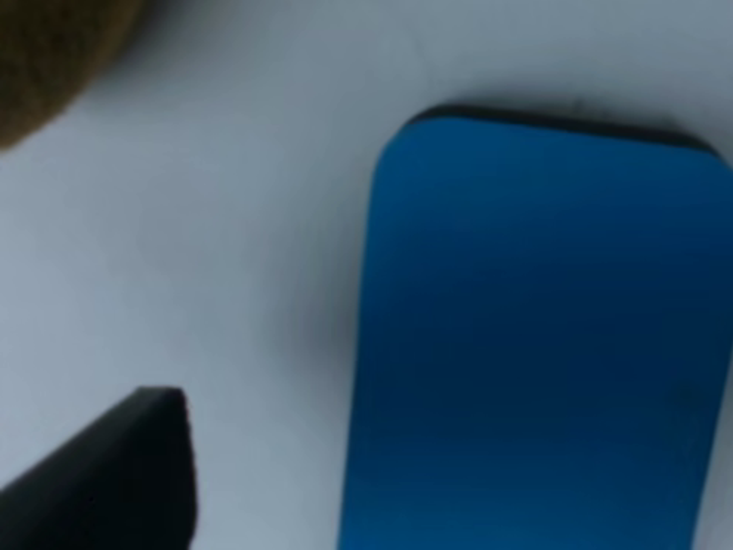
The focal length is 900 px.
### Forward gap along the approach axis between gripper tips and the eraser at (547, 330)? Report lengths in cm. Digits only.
2.1

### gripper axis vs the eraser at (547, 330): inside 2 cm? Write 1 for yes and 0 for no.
1

